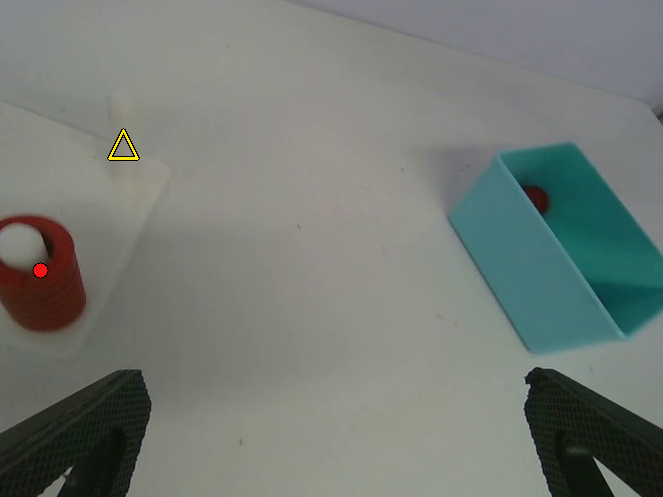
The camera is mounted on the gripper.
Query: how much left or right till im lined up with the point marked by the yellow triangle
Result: Should be 11.3 cm left.
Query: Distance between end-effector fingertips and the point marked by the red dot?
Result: Looks like 11.8 cm.
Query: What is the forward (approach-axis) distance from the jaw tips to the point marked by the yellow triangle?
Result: The point marked by the yellow triangle is 15.2 cm ahead.
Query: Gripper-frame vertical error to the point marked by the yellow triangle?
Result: Approximately 3.1 cm up.
